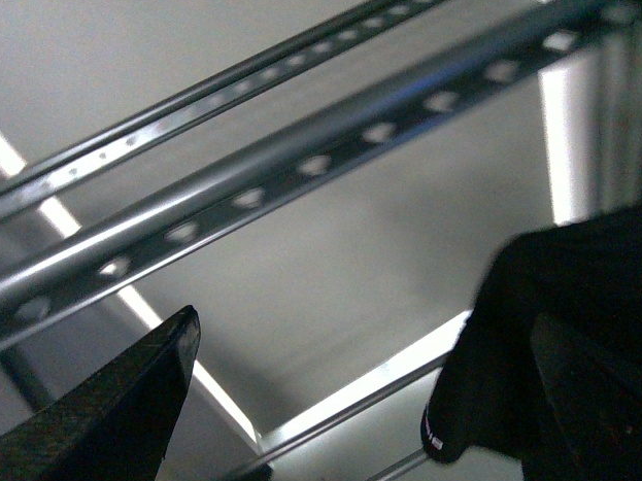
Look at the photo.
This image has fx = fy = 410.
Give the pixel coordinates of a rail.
column 304, row 164
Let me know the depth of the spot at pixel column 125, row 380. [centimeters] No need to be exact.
approx. 7 centimeters
